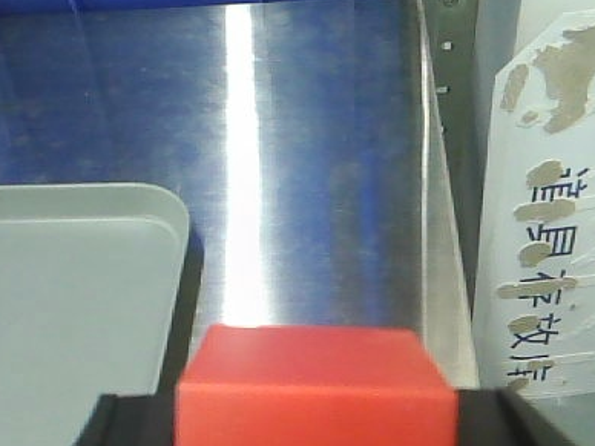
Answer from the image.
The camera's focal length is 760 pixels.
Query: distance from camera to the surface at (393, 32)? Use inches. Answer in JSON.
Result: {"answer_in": 19.3}
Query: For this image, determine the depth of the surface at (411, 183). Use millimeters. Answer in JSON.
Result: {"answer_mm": 390}
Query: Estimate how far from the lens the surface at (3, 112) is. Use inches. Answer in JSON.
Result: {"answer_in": 18.6}
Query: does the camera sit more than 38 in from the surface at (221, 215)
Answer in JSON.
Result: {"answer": false}
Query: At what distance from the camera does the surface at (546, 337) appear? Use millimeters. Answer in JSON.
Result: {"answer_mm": 1079}
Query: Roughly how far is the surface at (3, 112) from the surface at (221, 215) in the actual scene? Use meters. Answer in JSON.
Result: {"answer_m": 0.174}
